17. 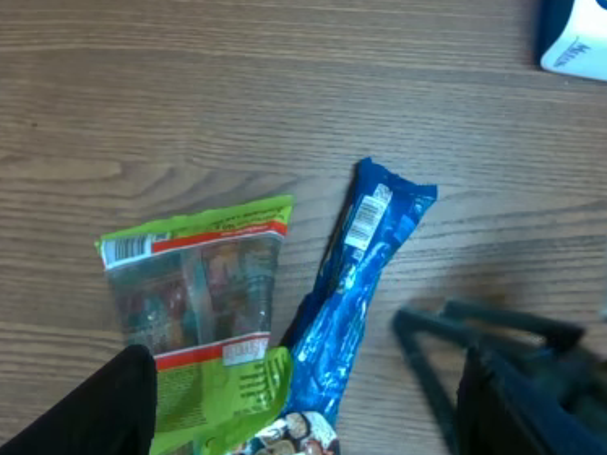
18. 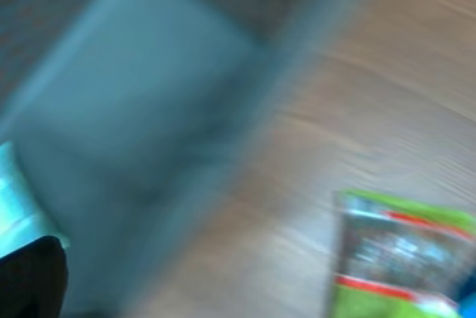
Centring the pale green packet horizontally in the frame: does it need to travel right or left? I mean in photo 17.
right
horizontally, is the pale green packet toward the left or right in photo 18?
right
